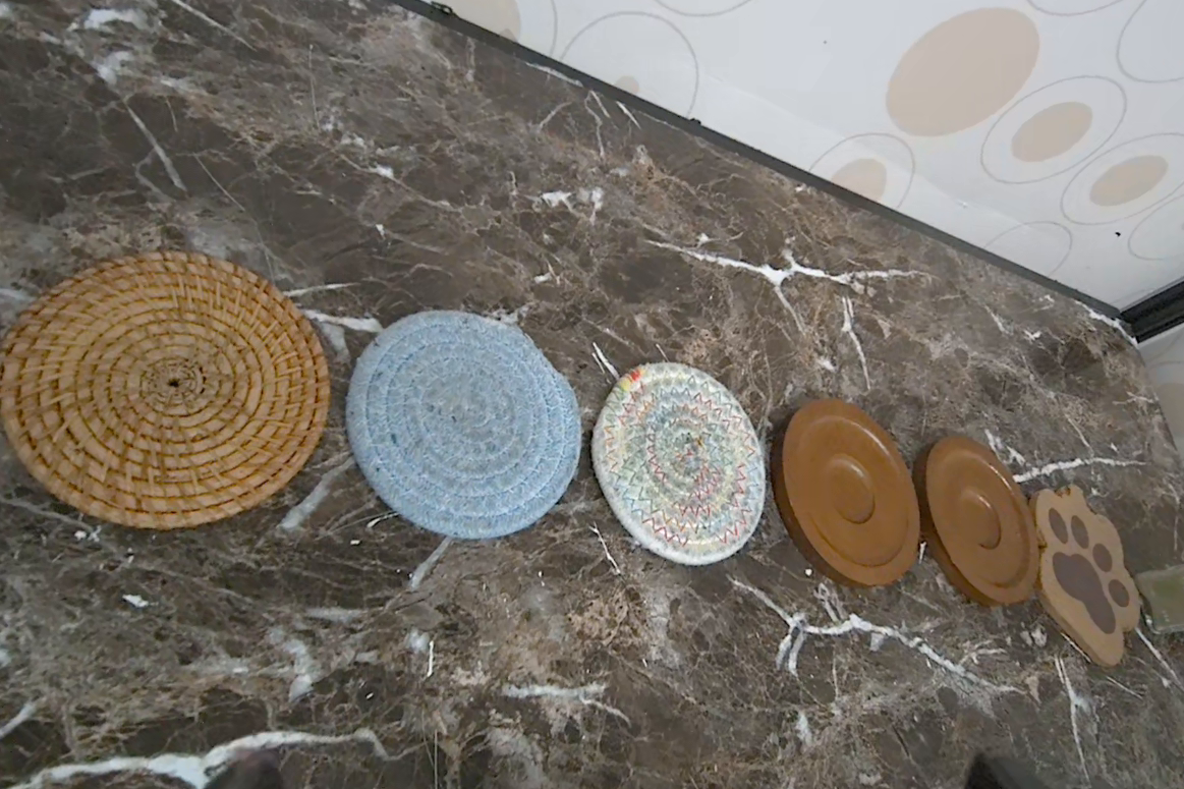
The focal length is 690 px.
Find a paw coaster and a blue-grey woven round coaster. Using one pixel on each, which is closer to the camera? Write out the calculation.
Paw coaster: pixel (1086, 589), depth: about 49.9 cm
Blue-grey woven round coaster: pixel (462, 411), depth: about 31.2 cm
Comparison: 31.2 < 49.9
Closer to the camera: blue-grey woven round coaster
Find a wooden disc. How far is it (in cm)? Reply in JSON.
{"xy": [842, 483], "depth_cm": 41.5}
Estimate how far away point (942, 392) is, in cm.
51.5
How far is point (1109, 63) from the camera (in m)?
0.507
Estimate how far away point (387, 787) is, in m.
0.251
